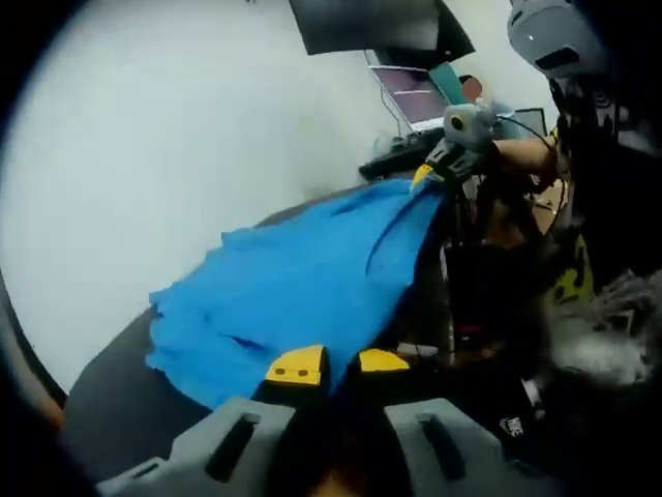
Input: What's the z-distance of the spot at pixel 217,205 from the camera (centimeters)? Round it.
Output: Depth: 70 cm.
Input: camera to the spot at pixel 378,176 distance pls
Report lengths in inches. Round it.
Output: Depth: 53 in.
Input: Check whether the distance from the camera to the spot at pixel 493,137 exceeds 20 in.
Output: no
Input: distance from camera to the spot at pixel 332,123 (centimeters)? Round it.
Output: Approximately 120 cm.
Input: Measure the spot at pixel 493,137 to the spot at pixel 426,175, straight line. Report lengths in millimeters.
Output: Around 141 mm.
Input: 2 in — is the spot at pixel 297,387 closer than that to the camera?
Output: no
